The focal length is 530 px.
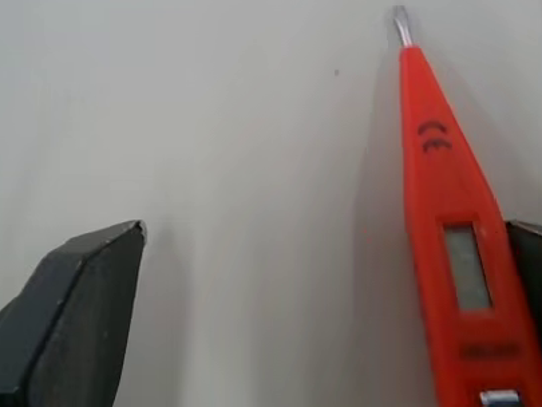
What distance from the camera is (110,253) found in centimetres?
8.6

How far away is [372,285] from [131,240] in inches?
1.84

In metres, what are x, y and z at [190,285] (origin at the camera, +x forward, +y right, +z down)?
(0.109, -0.017, 0.017)

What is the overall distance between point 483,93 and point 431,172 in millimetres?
35

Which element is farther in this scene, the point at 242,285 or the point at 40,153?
the point at 40,153

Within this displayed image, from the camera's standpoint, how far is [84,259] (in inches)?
2.99

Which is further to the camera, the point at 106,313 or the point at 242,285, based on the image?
the point at 242,285

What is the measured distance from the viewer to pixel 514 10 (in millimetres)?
133

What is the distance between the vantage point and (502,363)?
0.078 meters

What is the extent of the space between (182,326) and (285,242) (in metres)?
0.027

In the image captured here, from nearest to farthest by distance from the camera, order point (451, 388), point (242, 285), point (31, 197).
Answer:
point (451, 388), point (242, 285), point (31, 197)

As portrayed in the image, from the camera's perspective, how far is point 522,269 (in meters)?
0.090

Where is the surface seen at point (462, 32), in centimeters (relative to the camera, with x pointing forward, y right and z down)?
(13.1, 4.8, -4.3)

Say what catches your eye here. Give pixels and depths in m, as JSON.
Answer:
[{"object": "slim orange screwdriver", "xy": [463, 277], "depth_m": 0.087}]

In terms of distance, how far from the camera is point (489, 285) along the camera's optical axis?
0.085 m

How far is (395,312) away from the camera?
98mm

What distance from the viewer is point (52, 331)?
64 millimetres
